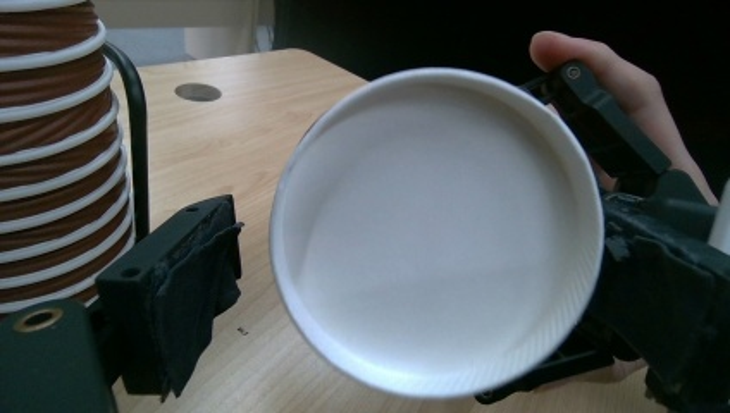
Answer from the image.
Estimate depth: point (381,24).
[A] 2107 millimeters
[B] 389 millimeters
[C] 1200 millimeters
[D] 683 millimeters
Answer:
[C] 1200 millimeters
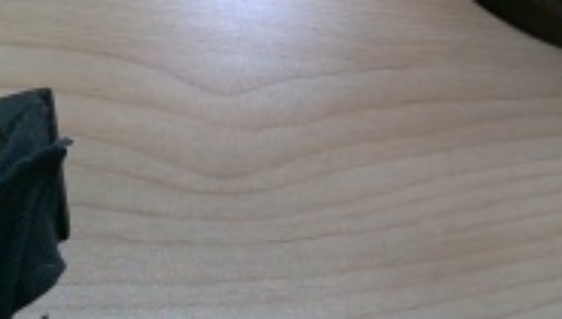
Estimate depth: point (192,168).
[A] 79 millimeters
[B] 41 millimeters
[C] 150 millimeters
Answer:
[C] 150 millimeters
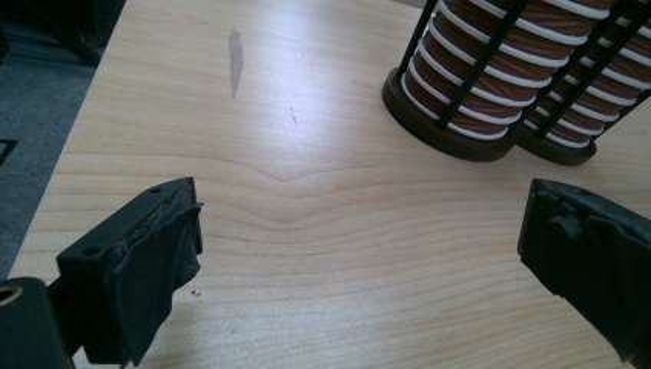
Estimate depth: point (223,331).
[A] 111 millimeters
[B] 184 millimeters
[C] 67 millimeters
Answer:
[A] 111 millimeters
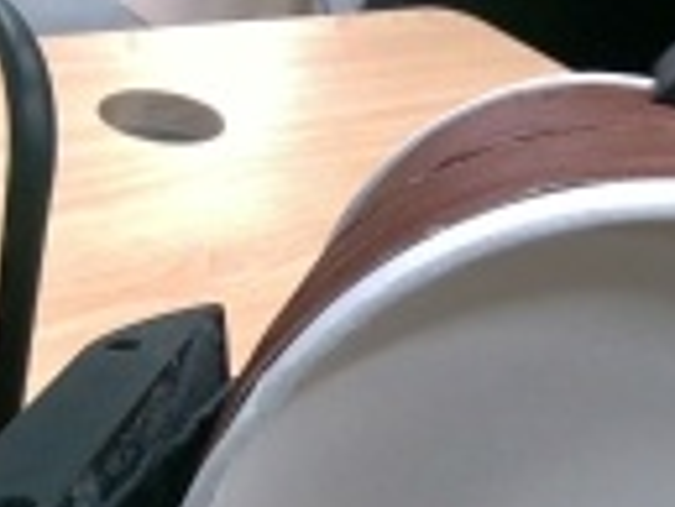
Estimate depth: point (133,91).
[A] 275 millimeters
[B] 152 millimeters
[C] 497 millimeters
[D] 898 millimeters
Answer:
[C] 497 millimeters
